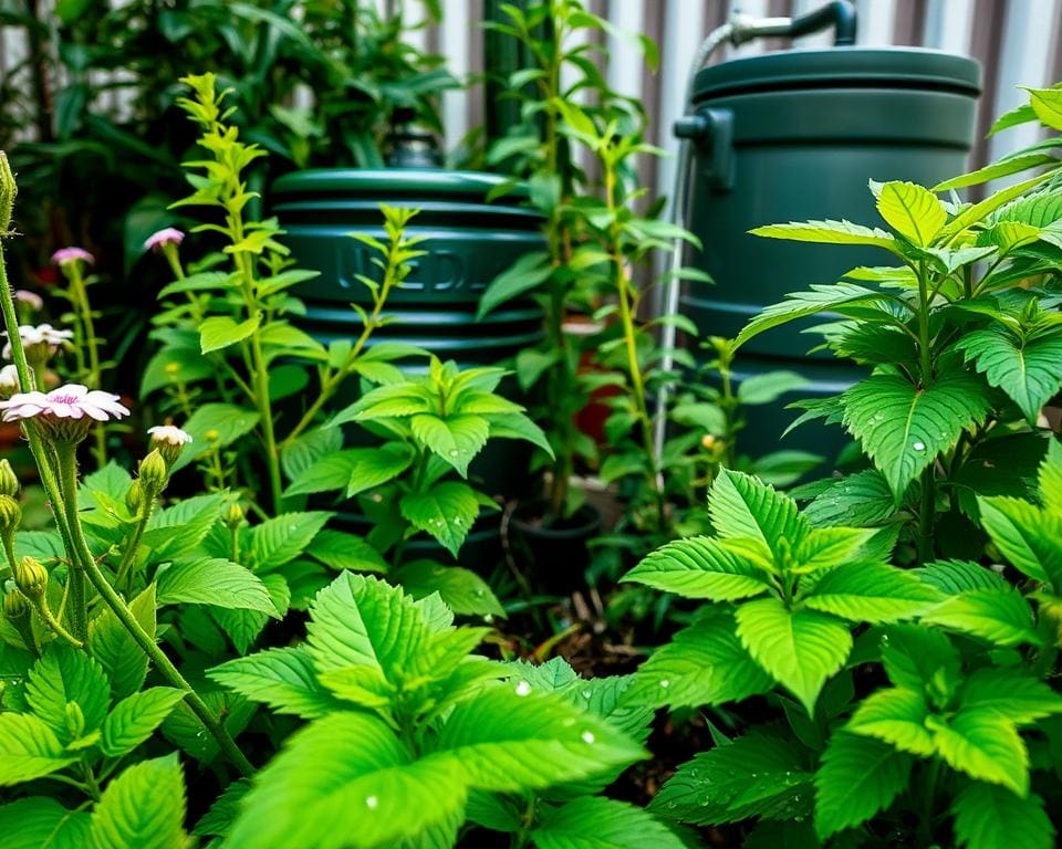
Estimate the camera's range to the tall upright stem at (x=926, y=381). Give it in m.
Approx. 0.923 m.
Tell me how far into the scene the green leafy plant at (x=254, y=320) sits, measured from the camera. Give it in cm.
Approx. 119.1 cm.
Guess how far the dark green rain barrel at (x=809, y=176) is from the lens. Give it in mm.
Approx. 1572 mm.
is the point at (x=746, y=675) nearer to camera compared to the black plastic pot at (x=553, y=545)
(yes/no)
Yes.
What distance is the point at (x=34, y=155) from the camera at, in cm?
Approx. 195.9 cm.
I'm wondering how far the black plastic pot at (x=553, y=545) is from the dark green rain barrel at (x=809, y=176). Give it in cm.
Approx. 65.3 cm.
